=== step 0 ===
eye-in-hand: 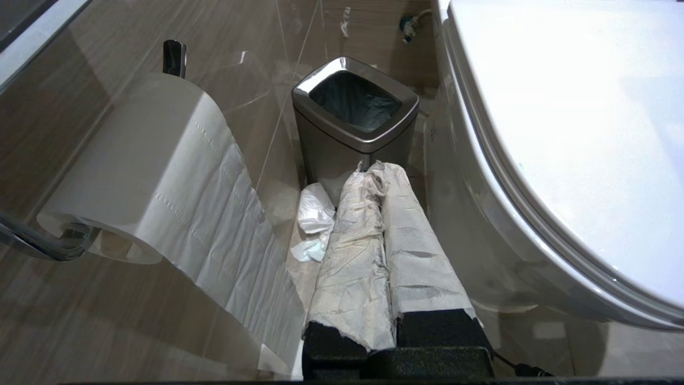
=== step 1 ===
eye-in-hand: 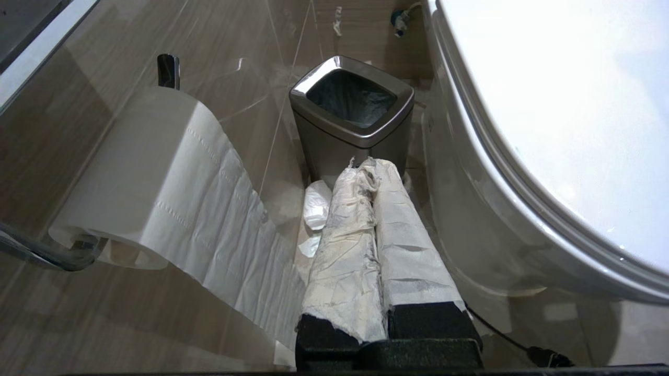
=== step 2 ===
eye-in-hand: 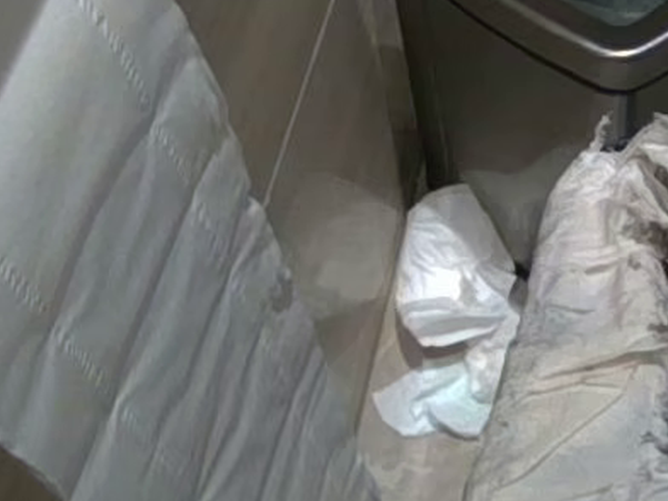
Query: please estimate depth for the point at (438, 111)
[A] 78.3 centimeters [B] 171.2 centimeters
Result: [A] 78.3 centimeters
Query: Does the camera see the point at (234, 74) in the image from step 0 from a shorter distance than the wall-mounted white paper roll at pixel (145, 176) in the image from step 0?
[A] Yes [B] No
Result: [B] No
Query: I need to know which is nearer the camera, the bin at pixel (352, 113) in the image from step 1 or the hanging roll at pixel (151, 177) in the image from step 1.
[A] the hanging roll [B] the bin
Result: [A] the hanging roll
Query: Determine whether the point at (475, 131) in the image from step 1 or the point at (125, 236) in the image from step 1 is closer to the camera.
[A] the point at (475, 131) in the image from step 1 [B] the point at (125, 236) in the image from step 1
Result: [B] the point at (125, 236) in the image from step 1
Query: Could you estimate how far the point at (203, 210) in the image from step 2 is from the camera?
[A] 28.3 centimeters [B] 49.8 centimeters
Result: [A] 28.3 centimeters
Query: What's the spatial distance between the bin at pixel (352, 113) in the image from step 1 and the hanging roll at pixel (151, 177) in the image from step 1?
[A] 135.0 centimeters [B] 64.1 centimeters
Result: [B] 64.1 centimeters
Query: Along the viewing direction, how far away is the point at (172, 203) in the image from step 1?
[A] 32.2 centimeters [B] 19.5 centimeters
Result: [B] 19.5 centimeters
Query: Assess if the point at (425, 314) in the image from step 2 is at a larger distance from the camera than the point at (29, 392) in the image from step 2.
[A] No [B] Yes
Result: [B] Yes
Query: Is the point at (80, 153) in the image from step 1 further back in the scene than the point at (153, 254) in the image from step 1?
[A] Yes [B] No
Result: [A] Yes
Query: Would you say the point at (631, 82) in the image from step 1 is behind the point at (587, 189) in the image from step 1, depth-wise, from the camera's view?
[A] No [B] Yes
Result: [B] Yes
